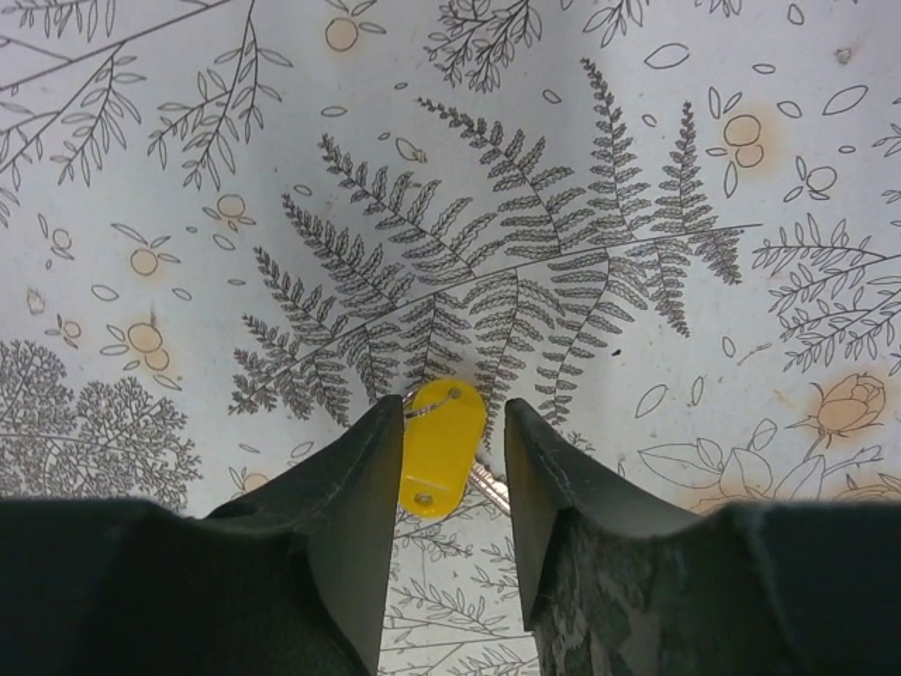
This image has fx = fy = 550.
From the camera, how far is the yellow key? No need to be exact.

163 mm

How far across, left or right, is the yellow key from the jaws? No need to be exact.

Left: 3 mm

